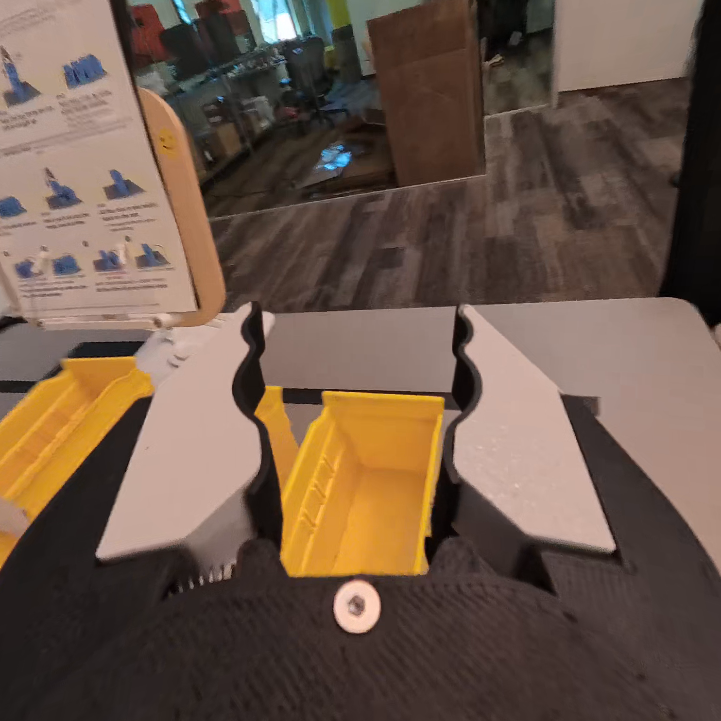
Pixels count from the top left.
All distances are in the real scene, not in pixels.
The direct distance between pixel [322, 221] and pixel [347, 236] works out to 13.6 inches.
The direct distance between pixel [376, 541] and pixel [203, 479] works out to 12.3 inches.
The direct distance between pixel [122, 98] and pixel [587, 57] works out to 157.9 inches.
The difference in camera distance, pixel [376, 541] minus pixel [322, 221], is -88.5 inches.
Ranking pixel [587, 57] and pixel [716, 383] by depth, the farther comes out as pixel [587, 57].
